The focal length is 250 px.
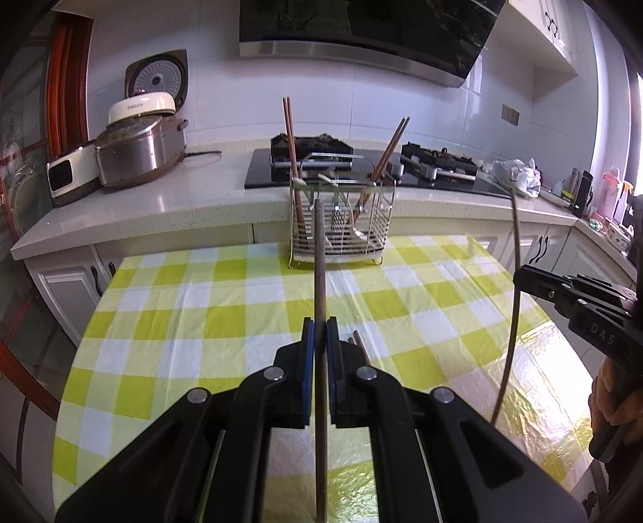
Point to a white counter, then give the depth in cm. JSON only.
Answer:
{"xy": [181, 201], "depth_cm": 40.5}

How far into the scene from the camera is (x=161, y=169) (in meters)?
0.549

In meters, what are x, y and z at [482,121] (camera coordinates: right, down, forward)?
(0.858, -0.755, 0.939)

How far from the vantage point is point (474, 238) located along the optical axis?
1.924ft

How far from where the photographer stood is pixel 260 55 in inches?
24.24

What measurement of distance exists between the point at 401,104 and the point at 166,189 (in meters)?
0.947

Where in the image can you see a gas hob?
(438, 165)

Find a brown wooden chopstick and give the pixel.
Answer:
(320, 266)

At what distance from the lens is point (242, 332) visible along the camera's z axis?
0.297 metres

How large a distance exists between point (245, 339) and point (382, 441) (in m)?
0.266

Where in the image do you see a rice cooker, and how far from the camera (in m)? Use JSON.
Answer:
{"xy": [137, 149], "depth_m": 0.449}

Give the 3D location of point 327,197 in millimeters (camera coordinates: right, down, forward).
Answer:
(10, -95, 342)

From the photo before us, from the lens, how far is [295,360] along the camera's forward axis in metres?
0.090

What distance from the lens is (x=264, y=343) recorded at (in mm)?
287

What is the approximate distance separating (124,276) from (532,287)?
0.581m

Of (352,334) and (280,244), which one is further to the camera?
(280,244)

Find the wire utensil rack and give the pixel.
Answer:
[342,225]

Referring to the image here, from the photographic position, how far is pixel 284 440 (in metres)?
0.191

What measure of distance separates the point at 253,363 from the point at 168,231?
0.291 m

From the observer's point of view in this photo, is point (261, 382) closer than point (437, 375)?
Yes

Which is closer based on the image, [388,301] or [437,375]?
[437,375]

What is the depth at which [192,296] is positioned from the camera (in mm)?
341
